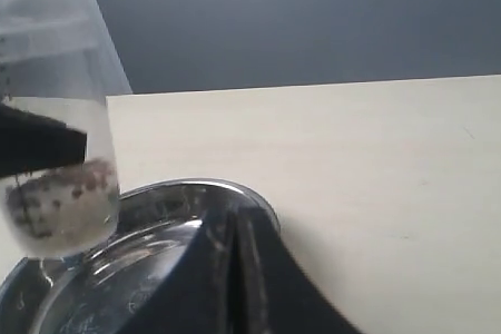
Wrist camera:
jaw tips to the brown pellets at (x=69, y=183) forward along the gripper's axis - 0.154 metres
the brown pellets at (x=69, y=183) side-to-side offset relative to the gripper - left 0.087 metres
